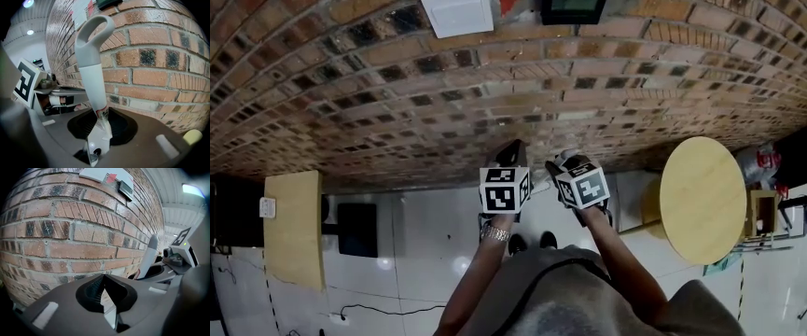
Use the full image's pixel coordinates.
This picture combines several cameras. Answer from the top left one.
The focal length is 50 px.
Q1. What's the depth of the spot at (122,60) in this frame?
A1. Approximately 14.3 cm

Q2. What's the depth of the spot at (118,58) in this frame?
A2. Approximately 14.6 cm

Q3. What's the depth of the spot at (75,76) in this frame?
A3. Approximately 36.1 cm

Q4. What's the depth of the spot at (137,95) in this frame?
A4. Approximately 16.2 cm

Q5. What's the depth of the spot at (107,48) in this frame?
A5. Approximately 14.7 cm

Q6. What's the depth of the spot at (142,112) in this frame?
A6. Approximately 17.8 cm

